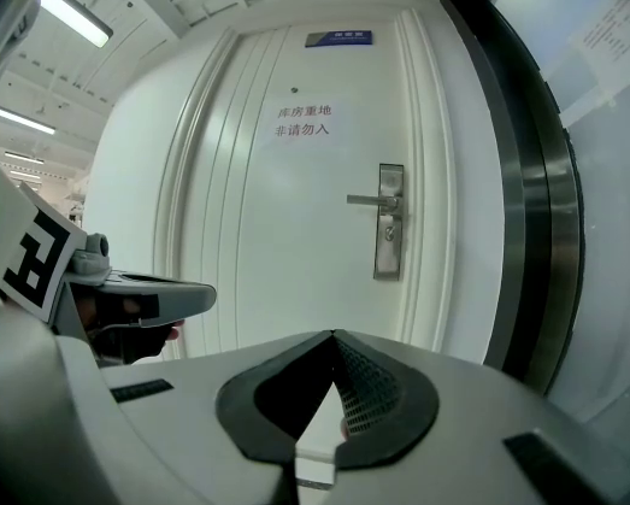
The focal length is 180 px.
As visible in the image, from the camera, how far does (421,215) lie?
1.379ft

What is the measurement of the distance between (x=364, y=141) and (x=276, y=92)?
0.41 meters

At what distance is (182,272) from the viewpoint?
64.6 centimetres

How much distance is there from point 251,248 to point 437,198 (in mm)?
563

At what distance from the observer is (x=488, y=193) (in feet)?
1.21

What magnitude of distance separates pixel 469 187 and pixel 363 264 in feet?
1.23

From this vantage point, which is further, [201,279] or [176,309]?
[201,279]

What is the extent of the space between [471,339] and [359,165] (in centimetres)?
60.8

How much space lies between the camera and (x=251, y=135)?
567 mm

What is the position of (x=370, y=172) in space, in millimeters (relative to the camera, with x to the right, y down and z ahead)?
(157, -229, 480)

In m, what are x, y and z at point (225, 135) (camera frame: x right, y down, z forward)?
(-0.351, -0.441, 0.593)

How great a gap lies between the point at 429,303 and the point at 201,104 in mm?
1119

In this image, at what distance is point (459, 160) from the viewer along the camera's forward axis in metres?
0.38

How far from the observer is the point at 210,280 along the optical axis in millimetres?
614

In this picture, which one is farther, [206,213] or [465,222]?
[206,213]

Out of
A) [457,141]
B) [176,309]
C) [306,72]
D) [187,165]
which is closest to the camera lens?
[176,309]

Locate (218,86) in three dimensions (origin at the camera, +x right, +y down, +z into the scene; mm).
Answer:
(-467, -753, 608)

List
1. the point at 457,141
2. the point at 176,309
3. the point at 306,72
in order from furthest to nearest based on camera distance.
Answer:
the point at 306,72, the point at 457,141, the point at 176,309

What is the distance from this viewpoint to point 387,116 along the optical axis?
0.46 metres

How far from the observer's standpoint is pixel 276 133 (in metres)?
0.55

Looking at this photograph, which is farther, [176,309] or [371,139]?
[371,139]

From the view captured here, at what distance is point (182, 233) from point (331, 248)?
587 millimetres

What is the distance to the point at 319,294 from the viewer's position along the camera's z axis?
52.3 cm
